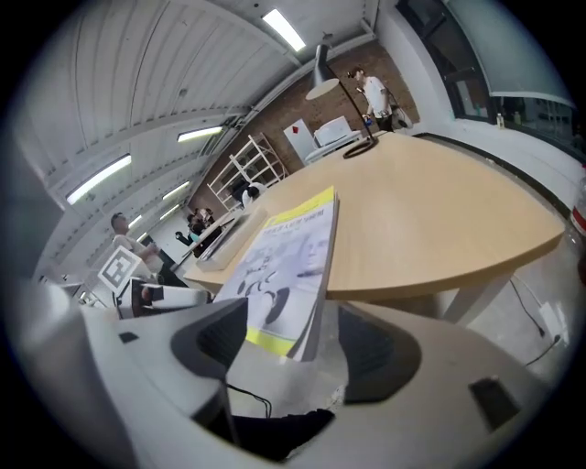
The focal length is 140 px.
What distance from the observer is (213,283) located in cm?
29.1

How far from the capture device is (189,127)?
87.81 inches

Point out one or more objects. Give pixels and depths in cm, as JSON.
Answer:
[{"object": "yellow-and-white book", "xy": [288, 262], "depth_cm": 17.3}]

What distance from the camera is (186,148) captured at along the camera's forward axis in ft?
9.60

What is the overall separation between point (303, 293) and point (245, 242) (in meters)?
0.30

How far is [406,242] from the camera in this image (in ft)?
0.38

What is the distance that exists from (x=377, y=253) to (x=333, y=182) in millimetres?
287

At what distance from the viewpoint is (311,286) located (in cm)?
12.4

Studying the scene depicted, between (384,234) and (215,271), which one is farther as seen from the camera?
(215,271)

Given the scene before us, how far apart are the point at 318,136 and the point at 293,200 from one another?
189.4cm

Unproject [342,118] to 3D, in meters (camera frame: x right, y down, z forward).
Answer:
(0.663, -1.479, 1.405)

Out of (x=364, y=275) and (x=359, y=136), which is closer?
(x=364, y=275)

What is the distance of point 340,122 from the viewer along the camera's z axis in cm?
142.5

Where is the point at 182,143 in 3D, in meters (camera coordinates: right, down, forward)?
(-2.765, -2.293, 2.573)

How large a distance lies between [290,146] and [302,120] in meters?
1.07

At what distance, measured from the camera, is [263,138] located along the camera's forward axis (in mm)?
3605

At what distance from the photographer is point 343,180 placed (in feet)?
1.09

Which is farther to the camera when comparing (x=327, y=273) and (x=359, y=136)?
(x=359, y=136)
